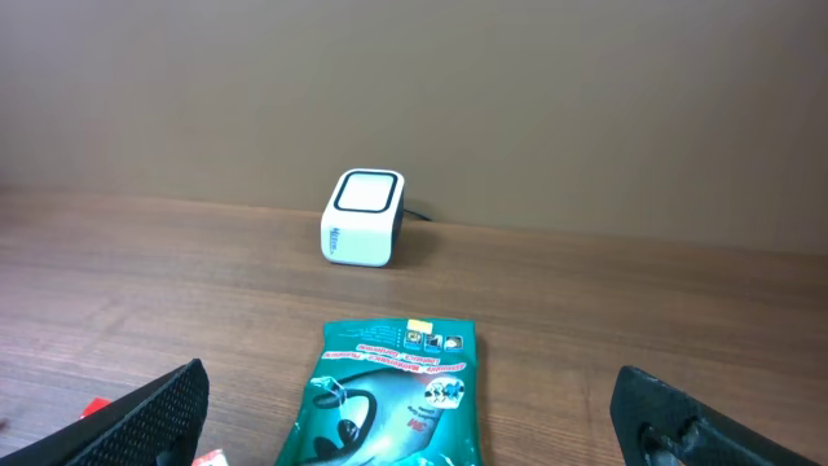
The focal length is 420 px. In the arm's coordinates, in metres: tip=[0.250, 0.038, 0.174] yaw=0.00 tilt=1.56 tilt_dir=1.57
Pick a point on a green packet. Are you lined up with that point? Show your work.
Green packet: at (390, 400)
Spot straight below the gripper: below the image
Error right in the image ≈ -0.013 m
Error up in the image ≈ 0.153 m
Image right, in the arm's axes = (cos(yaw), sin(yaw)) = (cos(0.00), sin(0.00)) = (1.000, 0.000)
Image up, in the arm's axes = (-sin(yaw), cos(yaw)) = (0.000, 1.000)
Move = error right × image right + error up × image up = -0.013 × (1.000, 0.000) + 0.153 × (0.000, 1.000) = (-0.013, 0.153) m
Target = tip + move = (0.250, 0.038) + (-0.013, 0.153) = (0.237, 0.191) m
Length of the move = √((-0.013)² + 0.153²) = 0.154 m
Lined up (within 0.02 m)? 0.154 ≥ 0.02, so no
